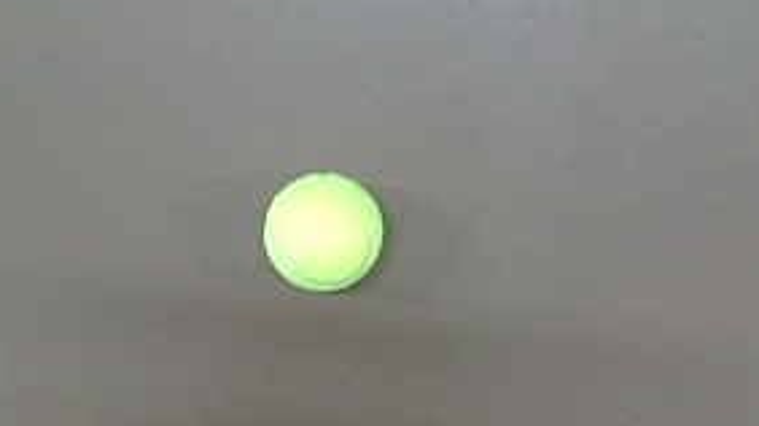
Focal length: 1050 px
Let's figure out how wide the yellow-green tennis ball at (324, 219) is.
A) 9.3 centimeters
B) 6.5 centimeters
B) 6.5 centimeters

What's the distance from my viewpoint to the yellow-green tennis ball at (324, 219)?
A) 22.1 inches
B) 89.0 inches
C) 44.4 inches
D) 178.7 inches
A) 22.1 inches

